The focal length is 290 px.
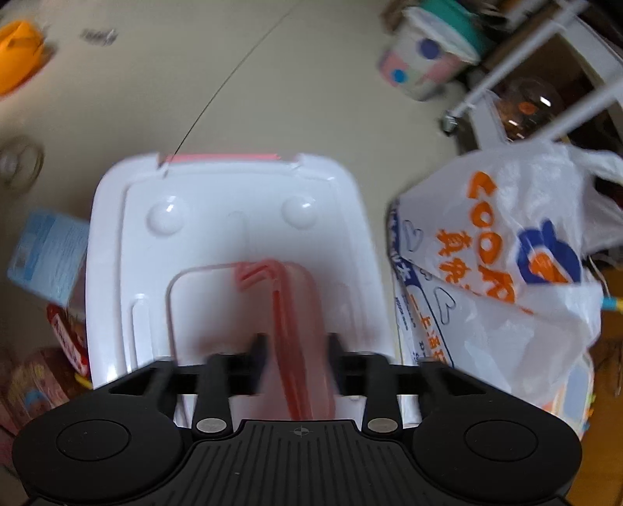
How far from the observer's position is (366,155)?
1.446 feet

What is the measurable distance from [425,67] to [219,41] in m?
0.418

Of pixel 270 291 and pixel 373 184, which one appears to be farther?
pixel 373 184

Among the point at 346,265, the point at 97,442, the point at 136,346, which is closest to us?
the point at 97,442

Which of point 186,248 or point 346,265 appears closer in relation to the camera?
point 186,248

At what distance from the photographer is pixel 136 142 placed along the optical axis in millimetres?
325

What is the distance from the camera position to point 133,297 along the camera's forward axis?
0.472 feet

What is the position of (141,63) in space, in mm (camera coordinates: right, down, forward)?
(-271, -365, 356)

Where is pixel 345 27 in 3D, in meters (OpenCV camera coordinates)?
(0.129, -0.652, 0.564)

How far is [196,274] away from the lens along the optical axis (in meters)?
0.159

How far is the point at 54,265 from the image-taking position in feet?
0.657

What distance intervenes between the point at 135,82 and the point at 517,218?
566 millimetres

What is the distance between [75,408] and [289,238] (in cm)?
15.1

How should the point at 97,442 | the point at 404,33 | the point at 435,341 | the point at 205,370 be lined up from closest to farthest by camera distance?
1. the point at 97,442
2. the point at 205,370
3. the point at 435,341
4. the point at 404,33

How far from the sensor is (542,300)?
203 mm

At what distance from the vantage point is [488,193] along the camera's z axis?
26.3 centimetres

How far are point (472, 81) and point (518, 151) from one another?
2.132 feet

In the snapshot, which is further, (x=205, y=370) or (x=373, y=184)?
(x=373, y=184)

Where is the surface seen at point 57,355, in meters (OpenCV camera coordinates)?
(-0.246, 0.086, 0.213)

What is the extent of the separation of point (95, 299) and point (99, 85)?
432mm

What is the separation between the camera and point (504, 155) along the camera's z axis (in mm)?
250

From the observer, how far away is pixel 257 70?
422 millimetres

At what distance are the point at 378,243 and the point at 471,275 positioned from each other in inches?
5.89
